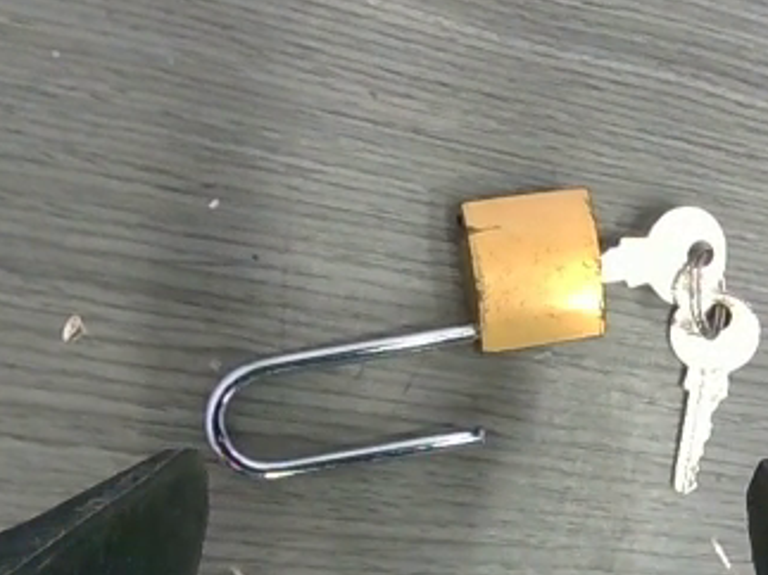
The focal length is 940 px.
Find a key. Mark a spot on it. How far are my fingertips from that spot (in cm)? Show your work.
Where the fingertips would meet: pixel (474, 476), depth ~ 14.9 cm
Key: pixel (643, 260), depth ~ 19.1 cm
Ahead = object depth - fingertip depth = 19.1 - 14.9 = 4.2 cm
Right of the fingertips ~ 3.4 cm
Down from the fingertips ~ -3.9 cm
Straight-line distance = sqrt(ahead**2 + right**2 + down**2) = sqrt(4.2**2 + 3.4**2 + (-3.9)**2) = 6.7 cm
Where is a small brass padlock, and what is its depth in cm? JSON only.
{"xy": [531, 245], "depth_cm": 17.8}
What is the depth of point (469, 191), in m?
0.188
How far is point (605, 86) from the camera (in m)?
0.193
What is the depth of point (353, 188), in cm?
18.1
